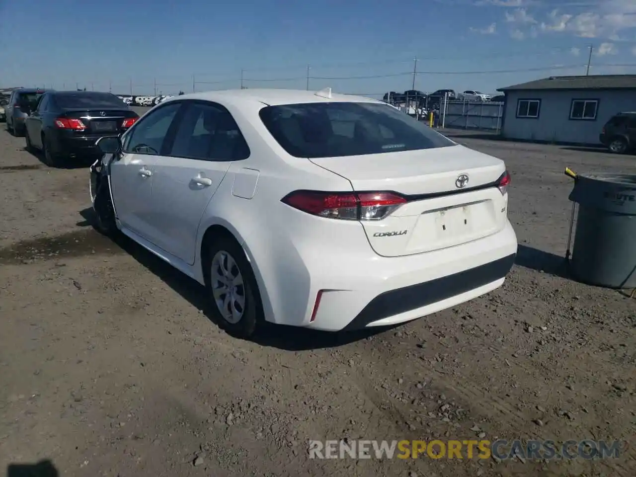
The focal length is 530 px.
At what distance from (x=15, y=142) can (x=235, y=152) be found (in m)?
17.9

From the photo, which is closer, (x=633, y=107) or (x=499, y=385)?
(x=499, y=385)

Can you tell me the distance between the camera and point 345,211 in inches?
117

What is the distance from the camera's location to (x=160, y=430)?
2.84 metres

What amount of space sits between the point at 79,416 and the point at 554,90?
30.5 metres

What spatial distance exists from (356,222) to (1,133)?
79.3 feet

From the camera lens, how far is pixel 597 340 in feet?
12.6

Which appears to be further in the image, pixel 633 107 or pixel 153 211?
pixel 633 107

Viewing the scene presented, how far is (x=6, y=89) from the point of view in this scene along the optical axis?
50656mm

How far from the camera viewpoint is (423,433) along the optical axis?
9.25 feet

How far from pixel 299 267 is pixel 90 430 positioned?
1.43 metres

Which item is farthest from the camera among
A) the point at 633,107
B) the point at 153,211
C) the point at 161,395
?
the point at 633,107

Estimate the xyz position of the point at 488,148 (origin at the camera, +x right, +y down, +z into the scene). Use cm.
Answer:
(707, -375, 2195)

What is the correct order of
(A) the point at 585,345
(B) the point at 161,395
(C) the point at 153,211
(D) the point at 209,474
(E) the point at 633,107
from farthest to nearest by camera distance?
(E) the point at 633,107 → (C) the point at 153,211 → (A) the point at 585,345 → (B) the point at 161,395 → (D) the point at 209,474

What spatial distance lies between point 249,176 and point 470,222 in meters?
1.47

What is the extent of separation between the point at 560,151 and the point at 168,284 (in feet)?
68.1

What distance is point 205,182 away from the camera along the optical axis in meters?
3.83

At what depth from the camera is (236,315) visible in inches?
147

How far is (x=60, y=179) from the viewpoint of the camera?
1077cm

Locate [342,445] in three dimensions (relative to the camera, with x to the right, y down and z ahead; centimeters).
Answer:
(13, 107, 273)

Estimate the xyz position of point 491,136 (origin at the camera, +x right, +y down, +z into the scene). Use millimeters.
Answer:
(10226, -6013, 31125)

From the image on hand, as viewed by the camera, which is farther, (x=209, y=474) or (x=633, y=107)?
(x=633, y=107)

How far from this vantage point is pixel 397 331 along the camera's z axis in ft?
13.1
